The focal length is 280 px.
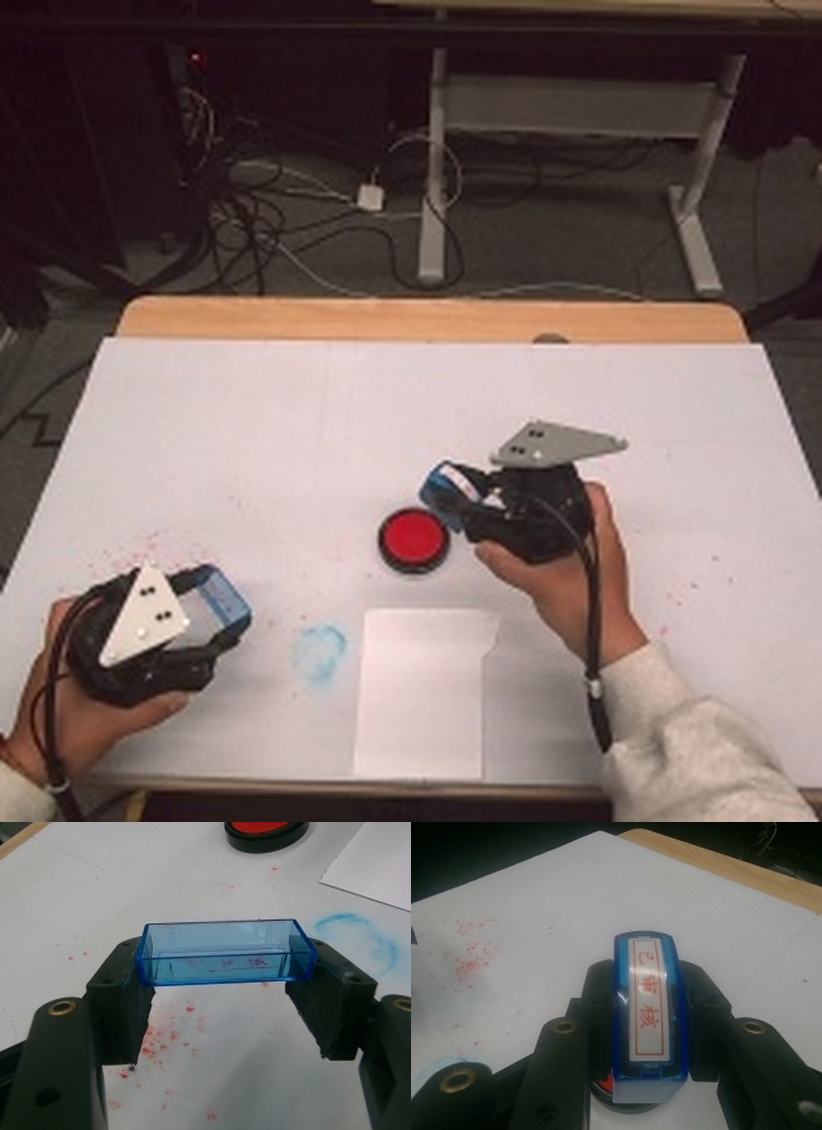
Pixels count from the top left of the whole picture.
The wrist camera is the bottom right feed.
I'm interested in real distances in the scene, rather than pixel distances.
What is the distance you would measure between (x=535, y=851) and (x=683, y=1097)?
1.901 feet

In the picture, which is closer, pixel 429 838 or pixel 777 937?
pixel 777 937

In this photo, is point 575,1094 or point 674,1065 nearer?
point 575,1094

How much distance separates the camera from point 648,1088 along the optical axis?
0.09m

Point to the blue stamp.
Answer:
(646, 1014)

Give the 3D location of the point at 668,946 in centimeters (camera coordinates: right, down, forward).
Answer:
(1.8, -1.0, 9.6)

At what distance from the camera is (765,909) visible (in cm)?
32.2

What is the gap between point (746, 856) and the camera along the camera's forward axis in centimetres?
158.7

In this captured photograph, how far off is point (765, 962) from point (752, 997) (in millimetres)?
48

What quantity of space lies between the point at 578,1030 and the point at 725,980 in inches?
8.38

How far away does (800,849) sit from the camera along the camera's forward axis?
149.9 centimetres

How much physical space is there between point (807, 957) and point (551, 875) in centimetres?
34.4

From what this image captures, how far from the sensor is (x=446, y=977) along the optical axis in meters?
0.28

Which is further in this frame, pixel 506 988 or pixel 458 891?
pixel 458 891

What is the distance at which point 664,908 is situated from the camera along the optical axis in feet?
1.10

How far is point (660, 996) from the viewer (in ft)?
0.28

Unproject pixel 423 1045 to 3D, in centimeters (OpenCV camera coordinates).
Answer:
(-15.9, 5.8, 22.9)

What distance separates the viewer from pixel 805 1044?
205 mm
